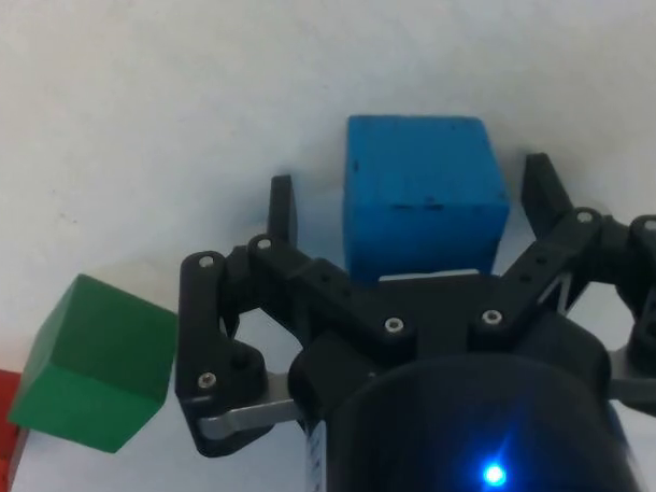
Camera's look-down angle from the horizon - 48 deg
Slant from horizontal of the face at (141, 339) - 89 deg
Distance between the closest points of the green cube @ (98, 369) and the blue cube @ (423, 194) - 11cm
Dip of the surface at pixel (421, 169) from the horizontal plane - 88 deg
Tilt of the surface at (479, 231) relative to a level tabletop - 5 deg
